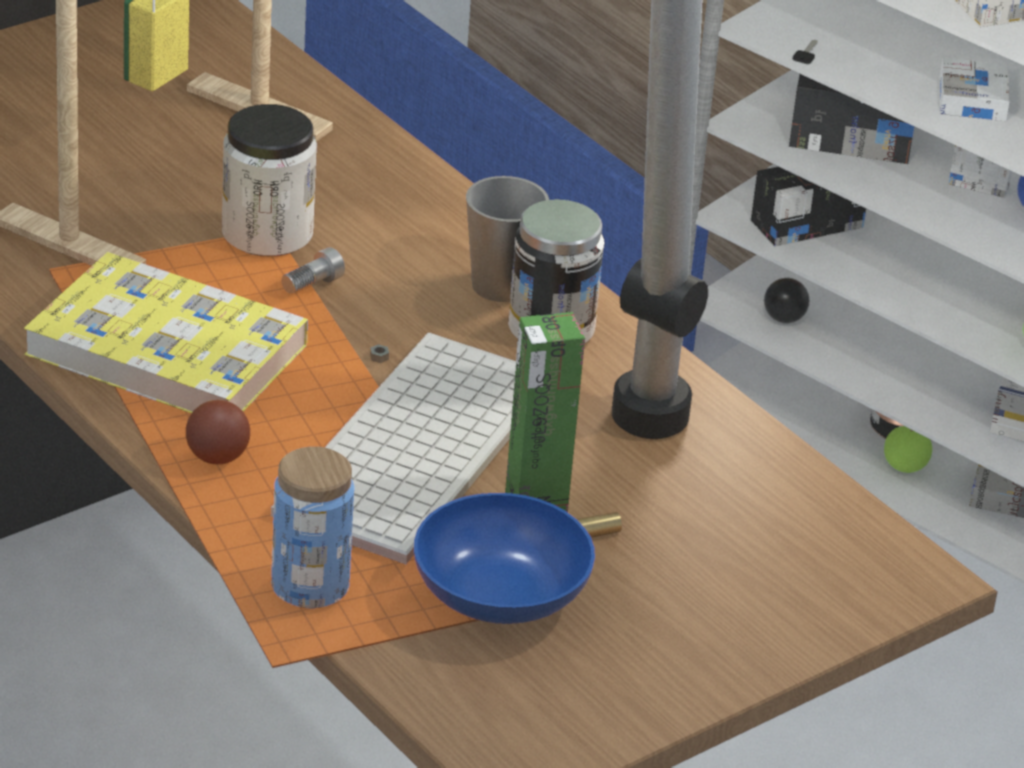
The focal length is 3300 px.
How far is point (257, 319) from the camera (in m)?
3.016
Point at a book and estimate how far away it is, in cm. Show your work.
Pixel: (165, 336)
Edge pixels: (54, 300), (277, 375)
Size in the image = sqrt((277 - 54)^2 + (375 - 300)^2) = 235 px
True size: about 21.9 cm
Depth = focal length * true size / size in the image = 3300 * 21.9 / 235 = 307.5 cm
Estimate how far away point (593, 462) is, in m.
2.929
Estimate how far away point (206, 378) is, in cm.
293.6
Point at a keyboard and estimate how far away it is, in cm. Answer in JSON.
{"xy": [424, 440], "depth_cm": 290.5}
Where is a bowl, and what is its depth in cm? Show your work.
Pixel: (503, 557)
Edge pixels: (415, 558), (594, 558)
Size in the image = 594 - 415 = 179 px
True size: about 14.9 cm
Depth = focal length * true size / size in the image = 3300 * 14.9 / 179 = 274.7 cm
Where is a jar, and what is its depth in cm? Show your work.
Pixel: (557, 263)
Edge pixels: (513, 266), (600, 273)
Size in the image = sqrt((600 - 513)^2 + (273 - 266)^2) = 87 px
True size: about 8.1 cm
Depth = focal length * true size / size in the image = 3300 * 8.1 / 87 = 307.2 cm
